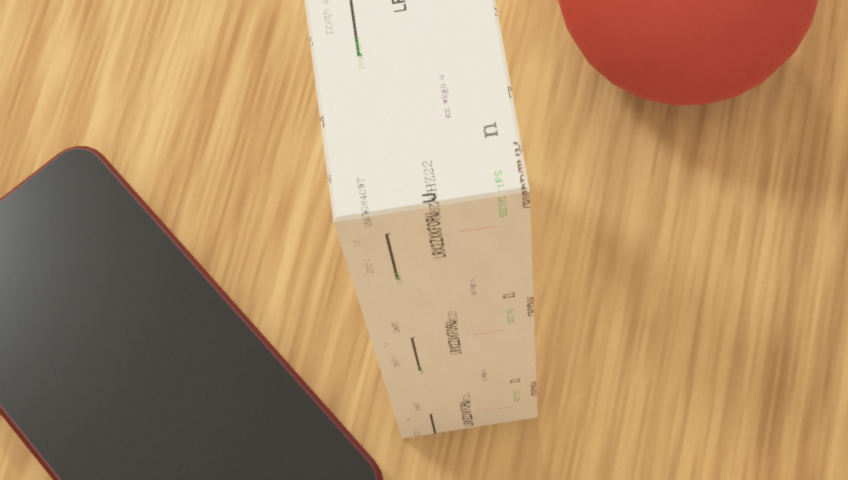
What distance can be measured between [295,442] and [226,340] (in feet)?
0.13

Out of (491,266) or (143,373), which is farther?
(143,373)

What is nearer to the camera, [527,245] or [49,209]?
[527,245]

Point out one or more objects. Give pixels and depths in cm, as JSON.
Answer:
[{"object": "box", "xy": [430, 203], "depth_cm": 35.5}]

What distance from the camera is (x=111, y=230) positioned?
53.9 cm

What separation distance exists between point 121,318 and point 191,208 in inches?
1.76

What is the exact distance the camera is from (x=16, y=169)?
55.9 cm

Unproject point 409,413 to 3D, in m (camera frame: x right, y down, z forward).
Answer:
(-0.004, 0.050, 0.492)

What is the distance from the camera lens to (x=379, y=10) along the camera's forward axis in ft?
1.22

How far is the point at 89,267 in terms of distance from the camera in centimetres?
53.5

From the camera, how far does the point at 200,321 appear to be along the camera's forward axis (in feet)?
1.73

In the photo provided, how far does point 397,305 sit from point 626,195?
15.4 centimetres

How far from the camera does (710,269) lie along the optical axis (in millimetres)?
529

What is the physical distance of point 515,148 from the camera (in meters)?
0.36

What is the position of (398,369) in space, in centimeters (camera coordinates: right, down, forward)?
(-0.7, 3.5, 45.3)

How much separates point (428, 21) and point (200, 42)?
21.6cm

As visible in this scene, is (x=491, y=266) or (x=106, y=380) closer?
(x=491, y=266)

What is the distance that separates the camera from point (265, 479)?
19.91 inches
